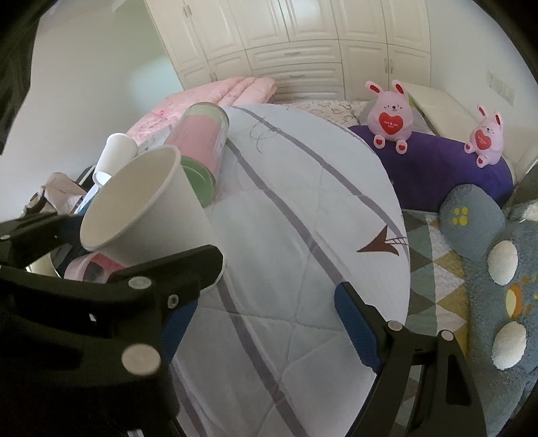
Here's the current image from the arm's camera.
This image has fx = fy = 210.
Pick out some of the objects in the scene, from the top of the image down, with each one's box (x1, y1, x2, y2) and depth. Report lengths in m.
- white cabinet: [208, 51, 252, 80], 1.402 m
- white cabinet: [178, 61, 213, 90], 1.576 m
- pink quilt: [127, 77, 276, 144], 1.044 m
- pink bunny toy: [365, 79, 413, 154], 0.338 m
- white paper cup: [92, 133, 138, 187], 0.273 m
- white paper cup: [80, 146, 224, 267], 0.073 m

